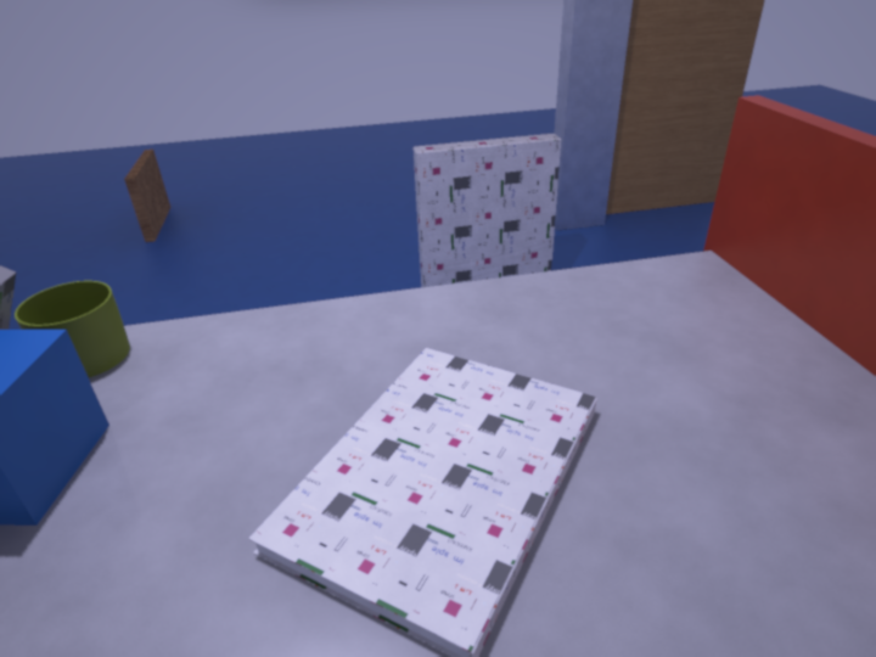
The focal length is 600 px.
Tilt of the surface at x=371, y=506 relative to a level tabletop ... 0 degrees
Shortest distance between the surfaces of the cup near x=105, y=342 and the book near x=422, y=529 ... 22.5 centimetres
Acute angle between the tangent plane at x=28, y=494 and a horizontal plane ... 90 degrees
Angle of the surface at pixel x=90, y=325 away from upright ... 1 degree
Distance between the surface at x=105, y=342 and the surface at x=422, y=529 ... 30.9 centimetres
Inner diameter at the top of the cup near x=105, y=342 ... 6.5 centimetres
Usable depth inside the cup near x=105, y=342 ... 5.0 centimetres
